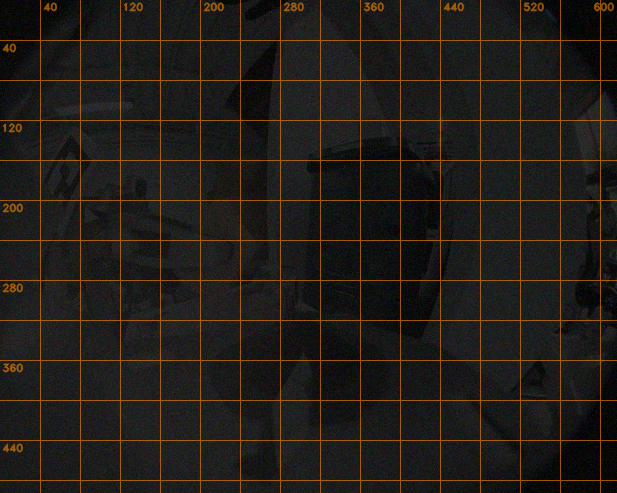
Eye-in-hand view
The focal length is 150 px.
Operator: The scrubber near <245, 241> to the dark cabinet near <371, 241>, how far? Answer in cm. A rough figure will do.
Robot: 49
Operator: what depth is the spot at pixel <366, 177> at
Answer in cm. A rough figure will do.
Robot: 50
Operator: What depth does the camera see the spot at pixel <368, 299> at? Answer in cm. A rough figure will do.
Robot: 54
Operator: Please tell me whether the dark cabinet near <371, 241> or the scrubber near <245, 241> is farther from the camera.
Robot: dark cabinet
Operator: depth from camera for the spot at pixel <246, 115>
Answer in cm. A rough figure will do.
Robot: 171
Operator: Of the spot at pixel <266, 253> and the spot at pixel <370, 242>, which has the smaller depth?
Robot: spot at pixel <370, 242>
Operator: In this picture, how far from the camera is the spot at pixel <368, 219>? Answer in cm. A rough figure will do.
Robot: 51
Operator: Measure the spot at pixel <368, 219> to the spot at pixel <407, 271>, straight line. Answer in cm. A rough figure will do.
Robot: 24
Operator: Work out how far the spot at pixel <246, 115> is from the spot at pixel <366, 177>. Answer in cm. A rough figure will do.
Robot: 239
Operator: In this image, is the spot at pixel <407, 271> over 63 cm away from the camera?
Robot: No
